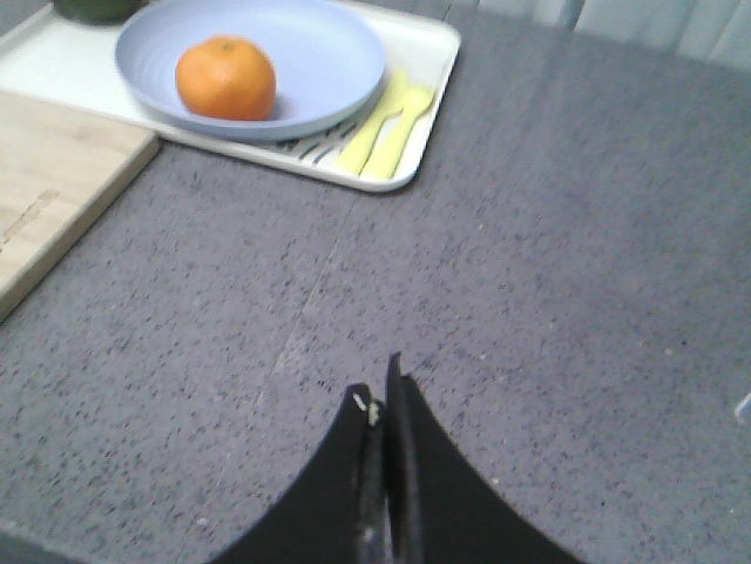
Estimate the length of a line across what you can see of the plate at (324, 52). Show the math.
Physical span ~ 21.5 cm
Edge pixels: (120, 71), (384, 71)
Apparent span = 384 - 120 = 264 px
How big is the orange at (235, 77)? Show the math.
Physical span ~ 7.3 cm
Edge pixels: (175, 77), (275, 77)
Apparent span = 275 - 175 = 100 px
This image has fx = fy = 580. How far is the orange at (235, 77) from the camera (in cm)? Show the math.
Depth = focal length * physical span / apparent span = 580 * 7.3 / 100 = 42.3 cm
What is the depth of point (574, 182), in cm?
47.5
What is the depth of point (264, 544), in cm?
6.4
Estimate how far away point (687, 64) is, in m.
0.640
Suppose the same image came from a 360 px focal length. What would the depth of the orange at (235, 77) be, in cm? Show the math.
Depth = focal length * physical span / apparent span = 360 * 7.3 / 100 = 26.3 cm
